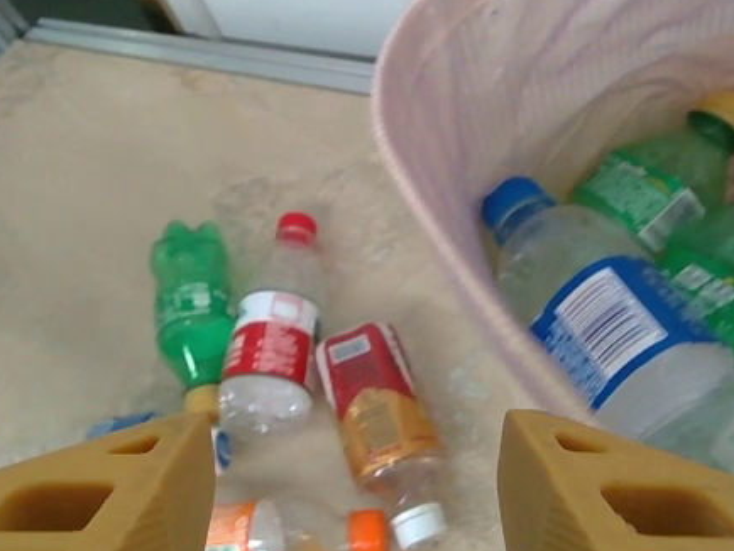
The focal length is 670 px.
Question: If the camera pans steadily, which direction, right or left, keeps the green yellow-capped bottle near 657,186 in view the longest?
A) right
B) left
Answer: A

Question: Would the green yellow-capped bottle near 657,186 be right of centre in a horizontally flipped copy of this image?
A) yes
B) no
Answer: B

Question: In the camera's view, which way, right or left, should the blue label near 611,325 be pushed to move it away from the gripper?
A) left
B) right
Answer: B

